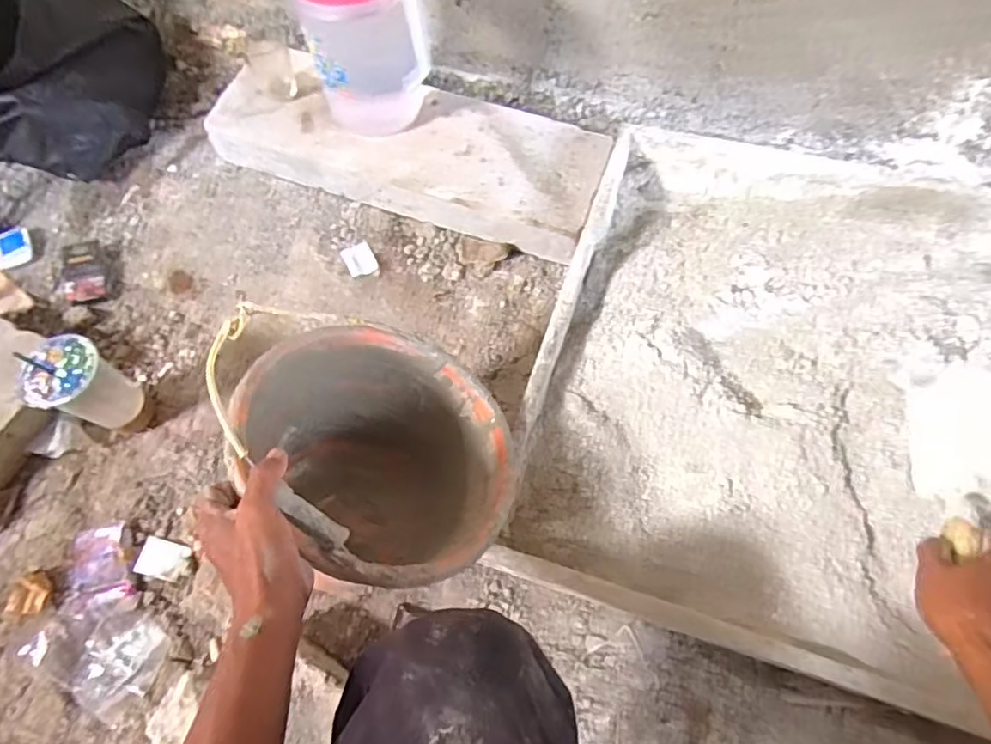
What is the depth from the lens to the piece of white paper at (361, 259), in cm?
92.0
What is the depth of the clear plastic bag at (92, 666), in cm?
70.4
